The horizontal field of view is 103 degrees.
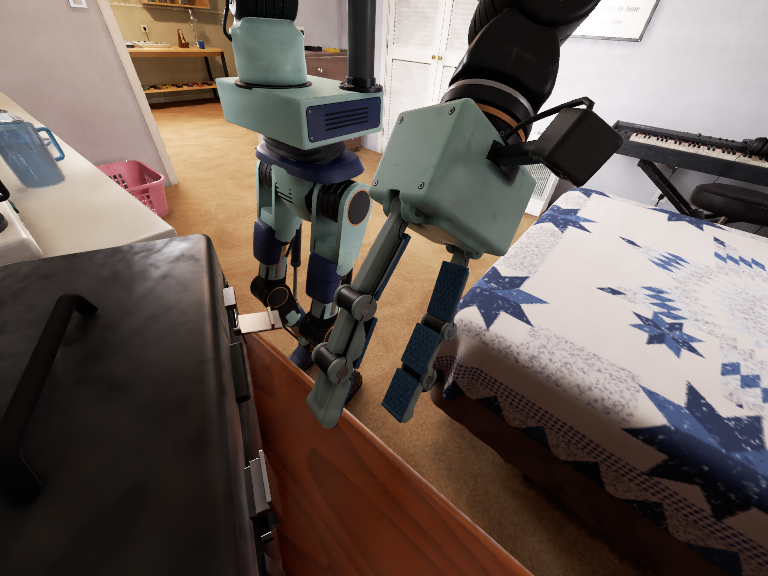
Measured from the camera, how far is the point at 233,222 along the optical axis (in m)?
2.267

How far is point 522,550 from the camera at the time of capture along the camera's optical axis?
0.912m

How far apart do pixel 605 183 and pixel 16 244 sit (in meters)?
3.185

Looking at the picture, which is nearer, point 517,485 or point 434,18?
point 517,485

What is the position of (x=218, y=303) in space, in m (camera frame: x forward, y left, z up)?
(0.318, 0.173, -0.016)

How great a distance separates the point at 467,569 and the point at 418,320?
52.01 inches

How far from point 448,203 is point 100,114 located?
309.4 cm

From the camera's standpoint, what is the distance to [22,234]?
601 millimetres

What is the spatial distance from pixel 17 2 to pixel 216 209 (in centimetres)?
141.3

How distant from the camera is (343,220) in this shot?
702 millimetres

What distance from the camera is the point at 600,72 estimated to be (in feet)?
7.073

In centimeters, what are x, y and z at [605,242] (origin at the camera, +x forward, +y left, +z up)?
(119.8, -87.1, 17.9)

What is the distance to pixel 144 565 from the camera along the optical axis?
15.5 centimetres

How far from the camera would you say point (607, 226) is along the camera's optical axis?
130.4 centimetres

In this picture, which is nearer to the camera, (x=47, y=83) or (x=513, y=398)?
(x=513, y=398)

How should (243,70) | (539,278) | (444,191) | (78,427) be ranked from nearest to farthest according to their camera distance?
1. (444,191)
2. (78,427)
3. (243,70)
4. (539,278)

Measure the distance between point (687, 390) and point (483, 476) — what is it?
2.146 ft

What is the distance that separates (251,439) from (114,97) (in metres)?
3.006

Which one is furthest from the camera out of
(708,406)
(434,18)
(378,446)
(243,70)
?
(434,18)

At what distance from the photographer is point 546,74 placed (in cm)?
17.8

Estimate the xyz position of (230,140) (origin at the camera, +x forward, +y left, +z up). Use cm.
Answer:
(375.4, 189.0, 181.6)

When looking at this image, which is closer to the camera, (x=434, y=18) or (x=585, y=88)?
(x=585, y=88)

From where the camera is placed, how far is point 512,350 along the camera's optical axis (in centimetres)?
77.7
